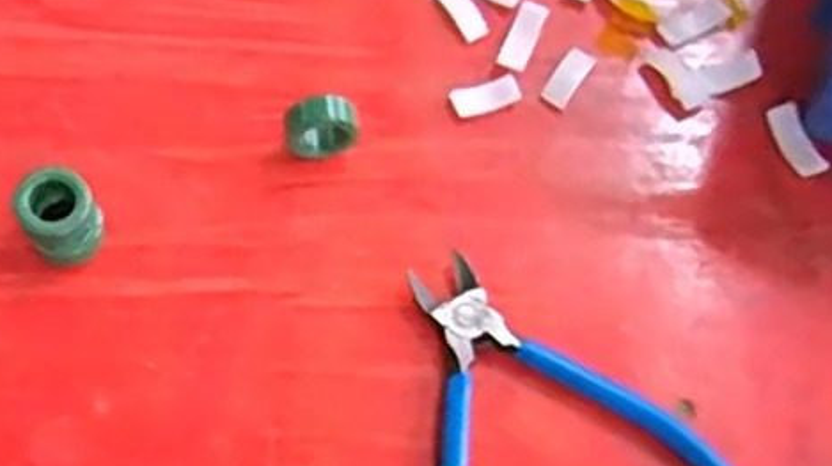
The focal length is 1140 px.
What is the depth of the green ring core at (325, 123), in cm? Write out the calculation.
Edges: (283, 125), (358, 125)
Real span ≈ 3.1 cm
Span in pixels = 358 − 283 = 75 px
Depth = focal length × real span ÷ span in pixels = 1140 × 3.1 ÷ 75 = 47.1 cm
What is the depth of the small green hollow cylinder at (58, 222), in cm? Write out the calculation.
Edges: (32, 172), (89, 259)
Real span ≈ 4.3 cm
Span in pixels = √((89 − 32)² + (259 − 172)²) = 104 px
Depth = focal length × real span ÷ span in pixels = 1140 × 4.3 ÷ 104 = 47.1 cm
